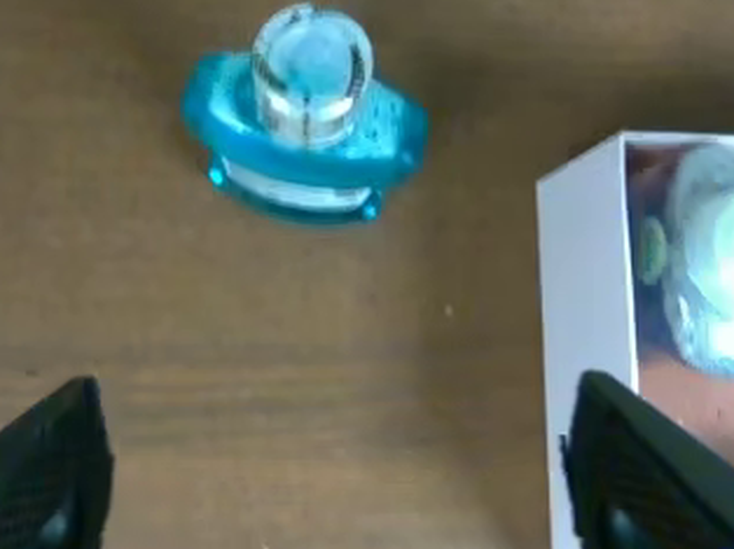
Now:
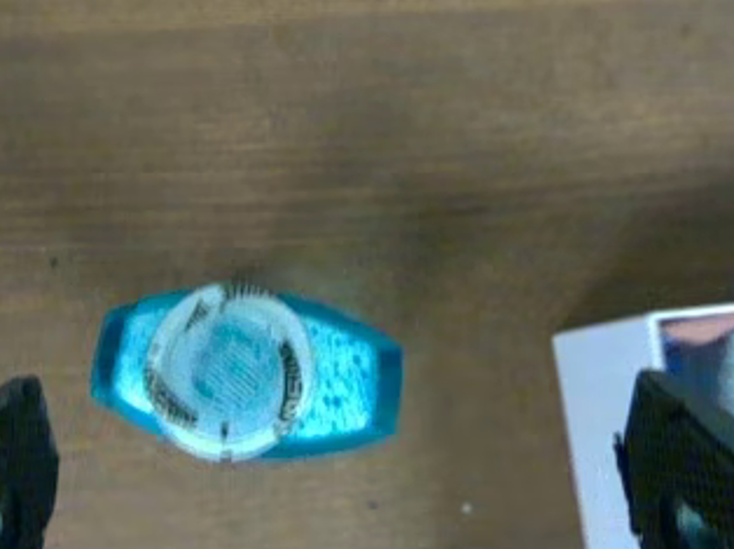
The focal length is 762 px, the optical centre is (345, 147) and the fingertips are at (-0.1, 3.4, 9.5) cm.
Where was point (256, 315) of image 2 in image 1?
[334, 27]
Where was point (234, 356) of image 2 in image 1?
[316, 51]
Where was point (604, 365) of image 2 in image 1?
[576, 190]
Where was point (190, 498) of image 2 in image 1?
[219, 275]
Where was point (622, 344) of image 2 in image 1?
[594, 169]
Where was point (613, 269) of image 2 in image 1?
[593, 136]
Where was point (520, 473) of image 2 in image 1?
[495, 288]
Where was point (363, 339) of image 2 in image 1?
[399, 96]
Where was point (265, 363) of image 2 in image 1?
[338, 59]
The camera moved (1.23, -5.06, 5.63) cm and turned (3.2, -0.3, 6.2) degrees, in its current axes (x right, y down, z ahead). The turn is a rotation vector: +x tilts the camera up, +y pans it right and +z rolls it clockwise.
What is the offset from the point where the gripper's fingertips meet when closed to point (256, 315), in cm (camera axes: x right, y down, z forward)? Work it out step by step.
Same point in image 1: (334, 27)
Lens distortion: small
Corrected for the turn = (334, 27) rotated by (-3.2, 0.3, -6.2) degrees = (328, 72)
Shift in y = 72 − 315 = -243 px
Pixels from centre = 72 − 147 = -75 px
Depth = (focal length × move down − pixels from centre × move ahead) / shift = (762 × (-5.06) − (-75) × 5.63) / (-243) = (-3855.72 − (-422.25)) / (-243) = -3433.47 / (-243) = 14.1 cm
Right of the camera = (x − centre x) × depth / focal length = (256 − 345) × 14.1 / 762 = -1.6 cm
Down from the camera = (y − centre y) × depth / focal length = (315 − 147) × 14.1 / 762 = 3.1 cm
Offset = (right, down, depth) − fingertips = (-1.6, 3.1, 14.1) − (-0.1, 3.4, 9.5) = (-1.5, -0.3, 4.6) cm
Would closing now pinch that exact spot? no
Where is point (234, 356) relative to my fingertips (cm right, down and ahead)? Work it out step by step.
Same point in image 1: (316, 51)
Lens distortion: small
Corrected for the turn = (316, 51) rotated by (-3.2, 0.3, -6.2) degrees = (312, 97)
Shift in y = 97 − 356 = -259 px
Pixels from centre = 97 − 147 = -50 px
Depth = (focal length × move down − pixels from centre × move ahead) / shift = (762 × (-5.06) − (-50) × 5.63) / (-259) = (-3855.72 − (-281.5)) / (-259) = -3574.22 / (-259) = 13.8 cm
Right of the camera = (x − centre x) × depth / focal length = (234 − 345) × 13.8 / 762 = -2.0 cm
Down from the camera = (y − centre y) × depth / focal length = (356 − 147) × 13.8 / 762 = 3.8 cm
Offset = (right, down, depth) − fingertips = (-2.0, 3.8, 13.8) − (-0.1, 3.4, 9.5) = (-1.9, 0.4, 4.3) cm
Would closing now pinch that exact spot? no
